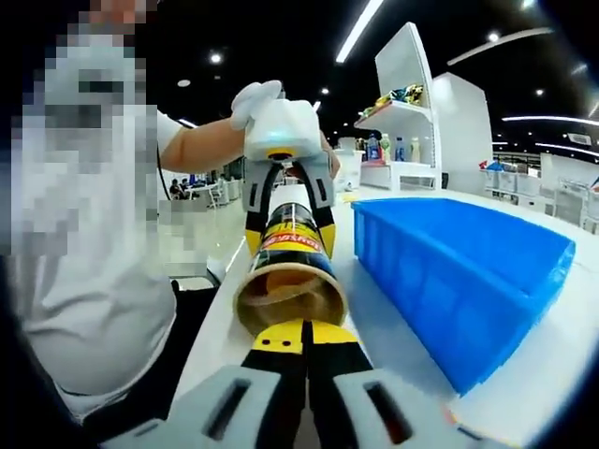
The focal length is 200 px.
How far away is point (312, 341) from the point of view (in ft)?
0.28

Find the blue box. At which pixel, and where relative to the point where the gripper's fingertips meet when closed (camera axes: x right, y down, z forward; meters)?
[449,270], offset (0.059, -0.032, -0.048)

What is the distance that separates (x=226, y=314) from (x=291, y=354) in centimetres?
10.5

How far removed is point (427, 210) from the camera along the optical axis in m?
0.25

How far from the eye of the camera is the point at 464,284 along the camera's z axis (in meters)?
0.07

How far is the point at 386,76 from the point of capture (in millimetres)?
1287

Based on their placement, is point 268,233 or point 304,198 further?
point 304,198

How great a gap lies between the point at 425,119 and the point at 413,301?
127.2 cm

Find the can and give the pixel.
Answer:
(290, 281)

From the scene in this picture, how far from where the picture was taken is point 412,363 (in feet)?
0.30

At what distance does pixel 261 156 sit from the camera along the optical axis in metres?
0.17

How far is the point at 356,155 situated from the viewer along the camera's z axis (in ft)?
3.56

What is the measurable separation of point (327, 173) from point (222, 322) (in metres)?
0.19

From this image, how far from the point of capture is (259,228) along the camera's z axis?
229 millimetres

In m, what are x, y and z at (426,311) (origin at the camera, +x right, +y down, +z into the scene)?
(0.075, 0.055, 0.102)

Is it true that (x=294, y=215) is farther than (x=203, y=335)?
Yes

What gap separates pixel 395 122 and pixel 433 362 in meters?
1.45

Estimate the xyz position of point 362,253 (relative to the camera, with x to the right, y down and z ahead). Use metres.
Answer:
(0.062, 0.034, 0.226)

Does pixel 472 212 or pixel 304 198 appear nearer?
pixel 472 212
